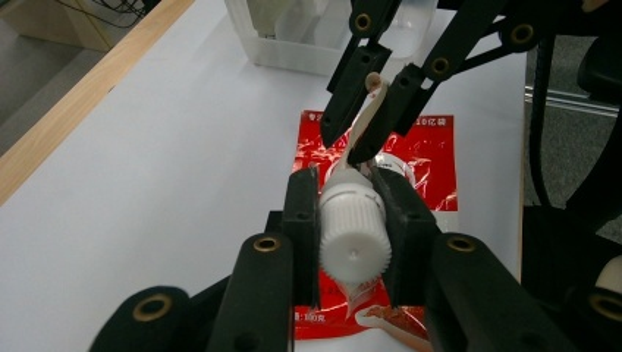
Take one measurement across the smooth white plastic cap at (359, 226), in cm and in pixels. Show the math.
Real size ≈ 1.6 cm
Edges: (322, 226), (385, 226)
Size in pixels = 385 - 322 = 63 px
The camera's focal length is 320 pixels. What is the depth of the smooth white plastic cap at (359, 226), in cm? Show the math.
Distance = focal length × real size / size in pixels = 320 × 1.6 / 63 = 8.1 cm
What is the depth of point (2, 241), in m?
0.313
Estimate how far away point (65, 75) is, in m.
1.407
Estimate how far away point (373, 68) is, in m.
0.121
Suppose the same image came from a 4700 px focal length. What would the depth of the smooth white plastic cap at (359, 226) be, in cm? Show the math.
Distance = focal length × real size / size in pixels = 4700 × 1.6 / 63 = 119.4 cm
